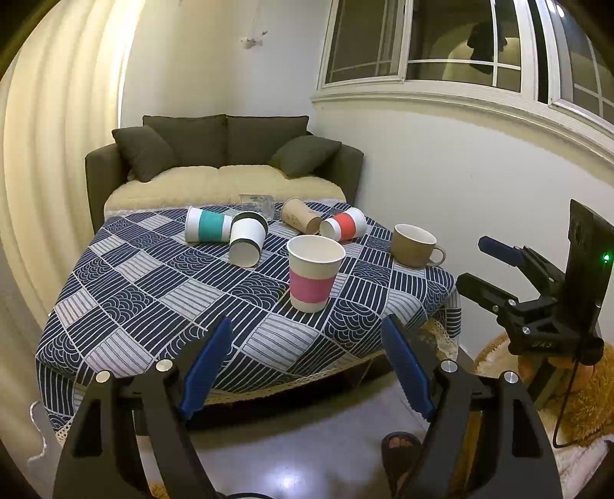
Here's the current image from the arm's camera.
- Need the camera-distance difference: the spot at (320,143) minus the spot at (343,276). Answer in a sentence.
- The spot at (320,143) is 718mm farther back.
- The spot at (248,375) — depth? Tell me briefly.
- 270mm.
- Give the pixel coordinates of a pink-banded cup.
- (315,273)
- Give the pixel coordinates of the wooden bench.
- I can't tell, because I don't see any wooden bench.
